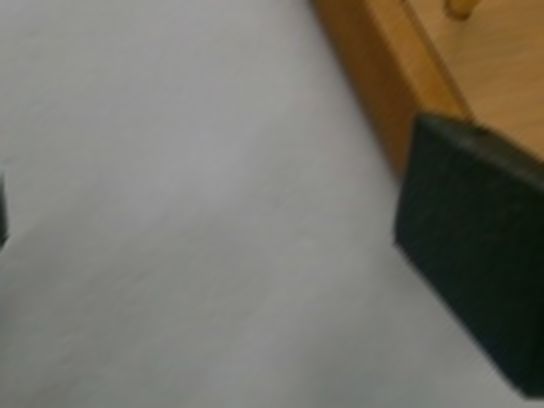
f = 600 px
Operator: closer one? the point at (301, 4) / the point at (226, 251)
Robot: the point at (226, 251)
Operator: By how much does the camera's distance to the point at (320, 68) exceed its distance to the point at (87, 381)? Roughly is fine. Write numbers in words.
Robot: forty-four millimetres
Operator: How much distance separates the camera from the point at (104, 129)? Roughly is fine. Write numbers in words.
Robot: one hundred twenty-nine millimetres
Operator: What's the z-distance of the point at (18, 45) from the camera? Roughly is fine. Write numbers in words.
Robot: one hundred thirty-two millimetres
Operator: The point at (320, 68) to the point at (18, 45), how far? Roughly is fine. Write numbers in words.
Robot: seventy-four millimetres
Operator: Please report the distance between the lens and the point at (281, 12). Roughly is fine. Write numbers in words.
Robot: one hundred fifty-six millimetres
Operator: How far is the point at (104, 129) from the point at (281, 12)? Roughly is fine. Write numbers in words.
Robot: fifty-eight millimetres
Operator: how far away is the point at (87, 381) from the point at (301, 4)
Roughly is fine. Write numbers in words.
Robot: one hundred seven millimetres
